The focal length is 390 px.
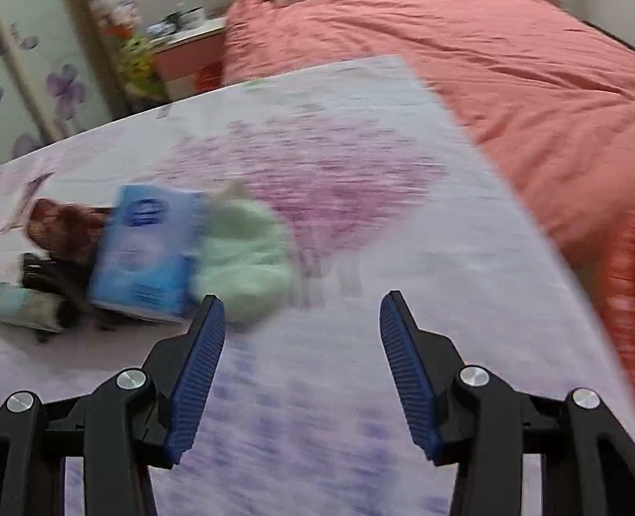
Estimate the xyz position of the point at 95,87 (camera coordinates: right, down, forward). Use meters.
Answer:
(-1.262, -0.927, 1.804)

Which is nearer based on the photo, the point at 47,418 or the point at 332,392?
the point at 47,418

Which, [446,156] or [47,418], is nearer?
[47,418]

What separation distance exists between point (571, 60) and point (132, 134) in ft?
3.766

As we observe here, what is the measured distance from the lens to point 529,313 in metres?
0.172

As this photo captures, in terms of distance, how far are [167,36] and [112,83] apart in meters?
0.597

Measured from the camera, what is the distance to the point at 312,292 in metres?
0.207

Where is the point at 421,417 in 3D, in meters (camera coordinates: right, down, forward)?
(0.022, 0.034, 0.077)

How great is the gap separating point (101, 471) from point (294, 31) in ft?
5.000

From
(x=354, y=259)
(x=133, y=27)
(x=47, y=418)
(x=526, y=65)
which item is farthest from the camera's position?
(x=133, y=27)

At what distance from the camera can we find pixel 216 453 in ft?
0.511

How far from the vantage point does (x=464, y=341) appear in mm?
171

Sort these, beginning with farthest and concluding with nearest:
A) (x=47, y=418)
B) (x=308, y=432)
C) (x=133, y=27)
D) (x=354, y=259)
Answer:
(x=133, y=27), (x=354, y=259), (x=308, y=432), (x=47, y=418)

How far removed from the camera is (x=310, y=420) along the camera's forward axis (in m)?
0.161

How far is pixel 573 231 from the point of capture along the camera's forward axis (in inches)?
20.13

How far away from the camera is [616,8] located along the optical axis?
1734mm

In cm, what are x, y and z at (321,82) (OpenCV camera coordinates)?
(0.5, -18.0, 37.6)

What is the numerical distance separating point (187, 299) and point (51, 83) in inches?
72.01

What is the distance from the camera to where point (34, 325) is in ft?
0.657

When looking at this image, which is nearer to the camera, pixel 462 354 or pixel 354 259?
pixel 462 354

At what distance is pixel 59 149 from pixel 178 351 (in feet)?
1.480

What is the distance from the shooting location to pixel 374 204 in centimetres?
24.3

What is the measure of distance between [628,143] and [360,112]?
65.9 centimetres
